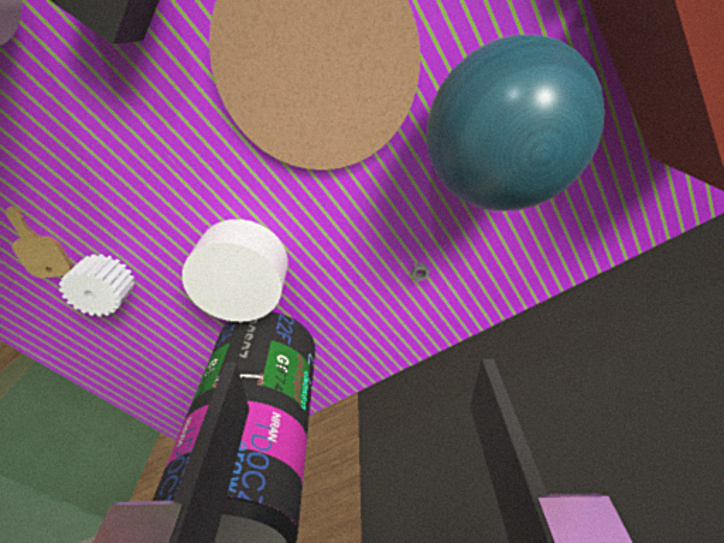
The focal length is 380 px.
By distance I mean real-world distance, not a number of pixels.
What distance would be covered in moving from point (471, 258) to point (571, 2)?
0.13m

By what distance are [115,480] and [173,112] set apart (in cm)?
110.4

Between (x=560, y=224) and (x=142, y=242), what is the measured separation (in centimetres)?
24.1

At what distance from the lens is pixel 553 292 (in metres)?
0.25

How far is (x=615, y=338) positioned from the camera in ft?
1.52

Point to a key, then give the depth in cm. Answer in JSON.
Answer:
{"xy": [38, 249], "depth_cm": 21.5}

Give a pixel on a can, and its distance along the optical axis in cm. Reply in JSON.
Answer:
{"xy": [269, 429], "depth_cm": 18.0}

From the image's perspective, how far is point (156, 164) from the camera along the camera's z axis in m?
0.19

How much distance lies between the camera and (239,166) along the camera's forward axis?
195 millimetres

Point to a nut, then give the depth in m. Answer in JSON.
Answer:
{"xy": [420, 275], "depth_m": 0.234}

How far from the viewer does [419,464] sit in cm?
50.3

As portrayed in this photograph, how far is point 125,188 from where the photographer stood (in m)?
0.20

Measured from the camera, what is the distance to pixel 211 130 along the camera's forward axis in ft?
0.61

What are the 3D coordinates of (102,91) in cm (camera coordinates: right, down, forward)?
(-11.9, -8.3, 17.4)

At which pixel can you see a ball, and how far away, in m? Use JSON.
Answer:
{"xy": [515, 122], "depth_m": 0.126}

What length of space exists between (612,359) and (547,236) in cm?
31.7

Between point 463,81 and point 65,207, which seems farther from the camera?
point 65,207

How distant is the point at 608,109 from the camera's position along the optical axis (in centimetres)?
18.6

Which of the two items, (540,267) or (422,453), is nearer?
(540,267)

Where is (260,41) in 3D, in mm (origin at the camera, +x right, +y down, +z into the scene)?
(-43, -98, 162)

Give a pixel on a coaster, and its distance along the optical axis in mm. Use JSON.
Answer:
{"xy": [316, 75], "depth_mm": 170}

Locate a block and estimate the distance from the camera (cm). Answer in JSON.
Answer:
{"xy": [672, 78], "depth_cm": 14.5}

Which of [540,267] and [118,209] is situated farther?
[540,267]
